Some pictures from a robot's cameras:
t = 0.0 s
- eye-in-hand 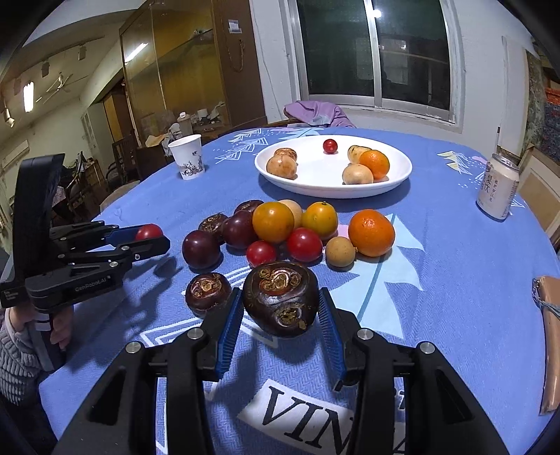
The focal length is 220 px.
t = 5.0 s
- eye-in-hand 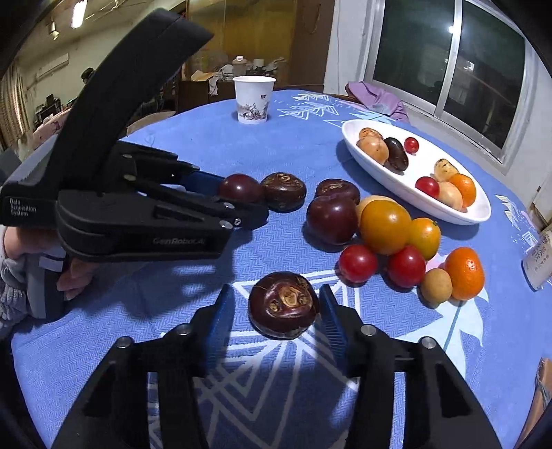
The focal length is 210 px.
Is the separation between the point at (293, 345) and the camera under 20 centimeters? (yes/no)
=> yes
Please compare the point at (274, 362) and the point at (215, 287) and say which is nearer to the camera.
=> point at (274, 362)
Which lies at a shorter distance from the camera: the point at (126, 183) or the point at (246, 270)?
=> point at (126, 183)
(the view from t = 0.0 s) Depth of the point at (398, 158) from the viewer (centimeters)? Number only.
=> 31.2
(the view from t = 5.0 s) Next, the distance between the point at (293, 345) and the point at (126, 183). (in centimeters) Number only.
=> 12.8
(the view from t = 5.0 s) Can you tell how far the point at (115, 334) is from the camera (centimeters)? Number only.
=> 10.0
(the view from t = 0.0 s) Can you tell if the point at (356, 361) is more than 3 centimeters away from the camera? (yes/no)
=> yes
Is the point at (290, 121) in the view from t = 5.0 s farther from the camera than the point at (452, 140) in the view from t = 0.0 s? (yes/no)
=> no
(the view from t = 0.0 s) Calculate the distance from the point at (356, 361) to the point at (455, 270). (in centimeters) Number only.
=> 17.7
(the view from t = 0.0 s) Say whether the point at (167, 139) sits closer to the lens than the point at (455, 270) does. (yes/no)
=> no
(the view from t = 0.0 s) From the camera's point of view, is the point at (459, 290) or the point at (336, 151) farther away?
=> point at (336, 151)
